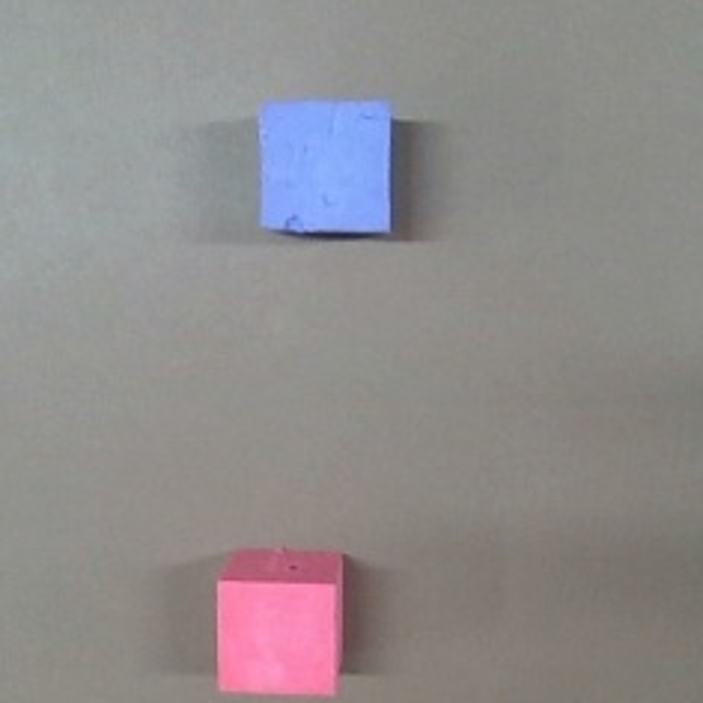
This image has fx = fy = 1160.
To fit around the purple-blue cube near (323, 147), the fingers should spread 58mm.
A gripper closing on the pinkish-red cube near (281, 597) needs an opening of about 62mm.
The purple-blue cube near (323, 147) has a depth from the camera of 533mm.
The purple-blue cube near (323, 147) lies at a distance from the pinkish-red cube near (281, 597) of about 217mm.
